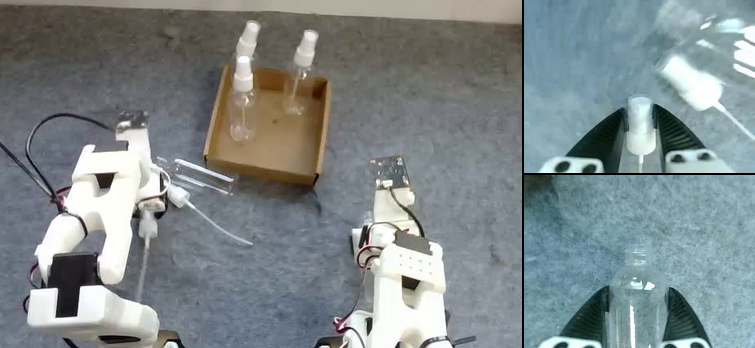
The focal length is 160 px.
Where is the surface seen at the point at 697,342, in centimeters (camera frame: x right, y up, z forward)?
(2.6, -3.9, 7.9)

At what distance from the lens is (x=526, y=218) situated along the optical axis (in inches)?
5.43

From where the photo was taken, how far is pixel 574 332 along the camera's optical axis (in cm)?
8.2

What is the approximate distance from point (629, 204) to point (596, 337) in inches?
4.19

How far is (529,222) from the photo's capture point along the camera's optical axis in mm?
139

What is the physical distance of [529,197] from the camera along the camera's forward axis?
0.135 metres

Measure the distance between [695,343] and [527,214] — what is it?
0.158 meters

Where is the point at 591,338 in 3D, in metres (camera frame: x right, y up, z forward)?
(-0.026, -0.039, 0.082)

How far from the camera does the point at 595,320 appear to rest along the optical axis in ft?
0.304

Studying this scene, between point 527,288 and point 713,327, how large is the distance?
0.179 m

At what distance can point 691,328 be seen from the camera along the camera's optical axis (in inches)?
3.43

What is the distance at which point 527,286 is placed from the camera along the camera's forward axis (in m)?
0.147

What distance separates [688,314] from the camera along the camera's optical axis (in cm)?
9.6

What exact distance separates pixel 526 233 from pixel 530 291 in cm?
5.1

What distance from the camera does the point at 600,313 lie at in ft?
0.324

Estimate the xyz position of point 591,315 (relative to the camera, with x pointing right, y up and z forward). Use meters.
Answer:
(-0.030, -0.031, 0.094)

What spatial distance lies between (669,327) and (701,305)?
81mm
